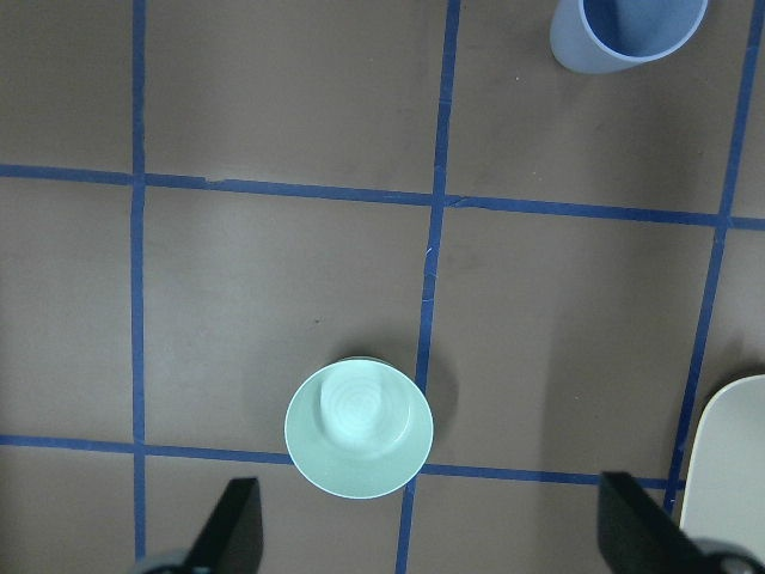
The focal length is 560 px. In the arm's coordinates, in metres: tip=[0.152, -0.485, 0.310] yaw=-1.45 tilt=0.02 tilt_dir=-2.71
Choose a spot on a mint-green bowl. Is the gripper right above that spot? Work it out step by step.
Mint-green bowl: at (360, 419)
Going straight down, the gripper lands at: (399, 312)
Offset right in the picture ≈ -0.036 m
Offset up in the picture ≈ -0.095 m
Picture right, in the arm's axes = (cos(yaw), sin(yaw)) = (cos(-1.45), sin(-1.45)) = (0.121, -0.993)
Picture up, in the arm's axes = (-sin(yaw), cos(yaw)) = (0.993, 0.121)
Move = offset right × picture right + offset up × picture up = -0.036 × (0.121, -0.993) + (-0.095) × (0.993, 0.121) = (-0.099, 0.024) m
Goal = tip + move = (0.152, -0.485) + (-0.099, 0.024) = (0.053, -0.461) m
Distance to move = √((-0.099)² + 0.024²) = 0.102 m
Lined up (within 0.02 m)? 0.102 ≥ 0.02, so no
